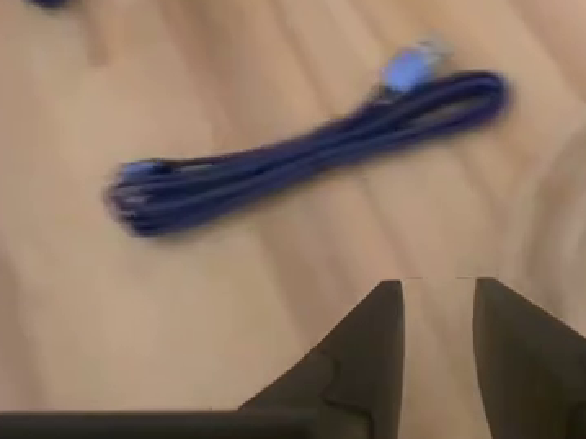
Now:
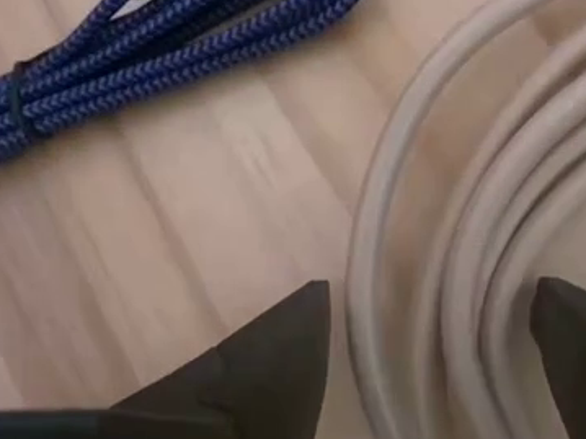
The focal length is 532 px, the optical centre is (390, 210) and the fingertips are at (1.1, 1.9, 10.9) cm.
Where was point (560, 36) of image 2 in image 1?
out of view
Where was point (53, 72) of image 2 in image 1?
[336, 134]
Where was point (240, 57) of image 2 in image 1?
[436, 134]
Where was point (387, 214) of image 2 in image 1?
[528, 223]
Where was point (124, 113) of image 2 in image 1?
[364, 161]
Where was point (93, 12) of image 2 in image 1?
[358, 103]
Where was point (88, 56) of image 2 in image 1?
[357, 128]
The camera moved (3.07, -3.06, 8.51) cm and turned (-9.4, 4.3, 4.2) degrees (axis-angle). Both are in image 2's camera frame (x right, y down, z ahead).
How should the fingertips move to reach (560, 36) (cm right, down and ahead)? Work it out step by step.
In image 1: out of view, so can't triangulate
Estimated depth ≈ 10.7 cm
Right of the camera = (x − centre x) × depth / focal length = (560 − 390) × 10.7 / 532 = 3.4 cm
Down from the camera = (y − centre y) × depth / focal length = (36 − 210) × 10.7 / 532 = -3.5 cm
From the fingertips = (right, down, depth) − fingertips = (3.4, -3.5, 10.7) − (1.1, 1.9, 10.9) = (2.3, -5.4, -0.2) cm
Between the fingers? no
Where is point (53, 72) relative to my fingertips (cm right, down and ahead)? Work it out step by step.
In image 1: (336, 134)
Lens distortion: small
Corrected for the turn = (336, 134) rotated by (9.4, -4.3, -4.2) degrees = (283, 47)
Disparity in x = 283 − 53 = 230 px
Pixels from centre = 283 − 390 = -107 px
Depth = (focal length × move right − pixels from centre × move ahead) / disparity = (532 × 3.07 − (-107) × 8.51) / 230 = (1633.24 − (-910.57)) / 230 = 2543.81 / 230 = 11.1 cm
Right of the camera = (x − centre x) × depth / focal length = (53 − 390) × 11.1 / 532 = -7.0 cm
Down from the camera = (y − centre y) × depth / focal length = (72 − 210) × 11.1 / 532 = -2.9 cm
From the fingertips = (right, down, depth) − fingertips = (-7.0, -2.9, 11.1) − (1.1, 1.9, 10.9) = (-8.1, -4.8, 0.2) cm
Between the fingers? no
